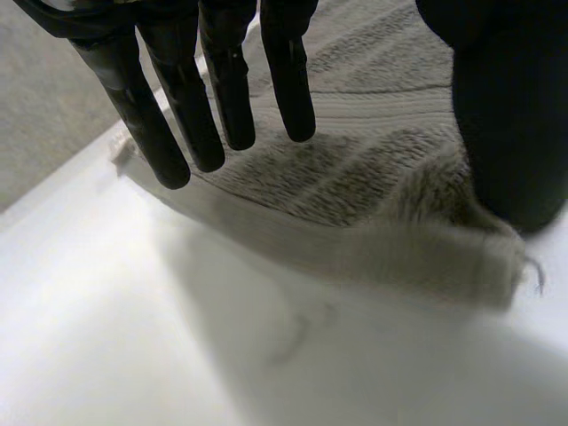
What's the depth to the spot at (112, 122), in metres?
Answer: Roughly 0.57m from the viewpoint.
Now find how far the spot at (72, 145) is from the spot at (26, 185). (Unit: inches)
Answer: Looks like 4in.
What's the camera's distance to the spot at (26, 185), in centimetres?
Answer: Close to 53cm.
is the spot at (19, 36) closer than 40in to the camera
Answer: yes
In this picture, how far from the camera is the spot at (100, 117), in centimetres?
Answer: It's roughly 56cm from the lens.
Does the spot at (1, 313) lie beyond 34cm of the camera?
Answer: no
